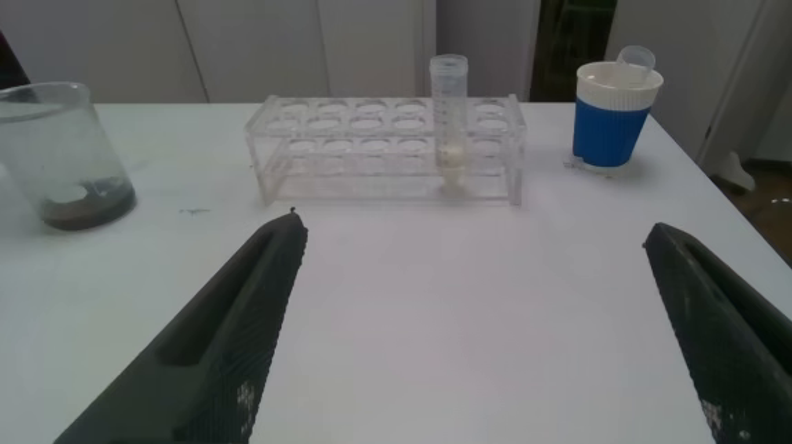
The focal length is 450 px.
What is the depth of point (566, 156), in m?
0.484
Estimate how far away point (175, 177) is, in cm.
45.6
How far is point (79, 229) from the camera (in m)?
0.382
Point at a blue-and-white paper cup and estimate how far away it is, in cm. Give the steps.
Pixel: (617, 84)
Edge pixels: (614, 166), (621, 54)
Size in the image = sqrt((621 - 614)**2 + (166 - 54)**2) = 112 px
Physical size ~ 11.4 cm
Depth = focal length * physical size / size in the image = 450 * 11.4 / 112 = 45.8 cm
